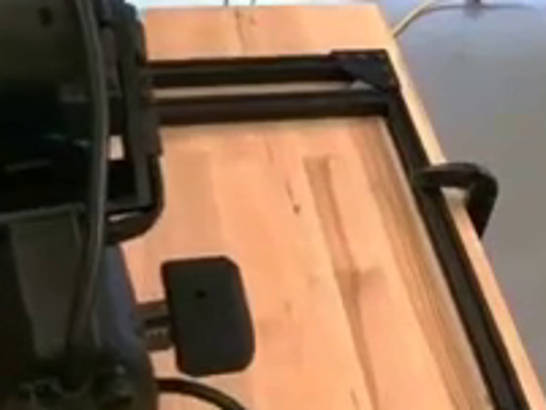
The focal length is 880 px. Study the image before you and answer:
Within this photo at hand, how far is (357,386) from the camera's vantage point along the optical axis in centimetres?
68.4

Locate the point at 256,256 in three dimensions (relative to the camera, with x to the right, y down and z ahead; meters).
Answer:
(-0.013, 0.046, 0.765)

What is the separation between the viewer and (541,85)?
97.23 inches

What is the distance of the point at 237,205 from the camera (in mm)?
806

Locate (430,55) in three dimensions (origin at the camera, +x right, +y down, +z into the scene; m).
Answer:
(0.442, -0.410, 2.509)

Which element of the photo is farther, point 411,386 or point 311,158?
point 311,158

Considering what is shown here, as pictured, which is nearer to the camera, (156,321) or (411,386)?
(156,321)

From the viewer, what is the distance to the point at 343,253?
77.8 cm

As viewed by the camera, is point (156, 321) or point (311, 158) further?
point (311, 158)

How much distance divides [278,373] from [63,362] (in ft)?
1.386

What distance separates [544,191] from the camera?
2166 millimetres

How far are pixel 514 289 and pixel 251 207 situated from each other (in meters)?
1.271

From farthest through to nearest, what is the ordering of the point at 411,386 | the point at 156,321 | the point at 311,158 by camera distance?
the point at 311,158 > the point at 411,386 > the point at 156,321

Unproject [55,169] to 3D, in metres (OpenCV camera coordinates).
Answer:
(-0.075, -0.011, 0.309)

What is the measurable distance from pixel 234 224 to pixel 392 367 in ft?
0.637

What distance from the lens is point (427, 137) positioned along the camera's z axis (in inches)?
34.31

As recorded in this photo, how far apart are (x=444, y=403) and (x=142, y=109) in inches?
17.82

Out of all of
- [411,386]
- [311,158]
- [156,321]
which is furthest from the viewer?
[311,158]

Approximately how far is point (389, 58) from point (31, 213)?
0.689m

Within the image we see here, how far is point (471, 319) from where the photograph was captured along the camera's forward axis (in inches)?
28.83

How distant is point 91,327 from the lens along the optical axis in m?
0.277

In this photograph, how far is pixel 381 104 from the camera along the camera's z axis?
90.0 cm

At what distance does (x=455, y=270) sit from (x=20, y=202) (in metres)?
0.531
